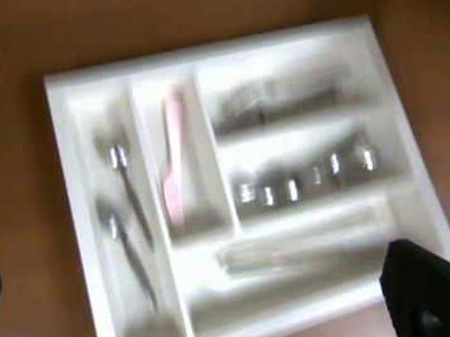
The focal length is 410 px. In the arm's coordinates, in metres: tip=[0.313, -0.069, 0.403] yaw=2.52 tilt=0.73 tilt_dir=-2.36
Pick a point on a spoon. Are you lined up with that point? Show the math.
Spoon: pixel (113, 224)
Going straight down, the gripper lands at: (142, 235)
Error right in the picture ≈ -0.037 m
Error up in the picture ≈ 0.013 m
Picture right, in the arm's axes = (cos(yaw), sin(yaw)) = (cos(2.52), sin(2.52)) = (-0.813, 0.582)
Picture up, in the arm's axes = (-sin(yaw), cos(yaw)) = (-0.582, -0.813)
Move = error right × picture right + error up × picture up = -0.037 × (-0.813, 0.582) + 0.013 × (-0.582, -0.813) = (0.023, -0.032) m
Target = tip + move = (0.313, -0.069) + (0.023, -0.032) = (0.336, -0.101) m
Distance to move = √(0.023² + (-0.032)²) = 0.039 m
Lined up (within 0.02 m)? 0.039 ≥ 0.02, so no
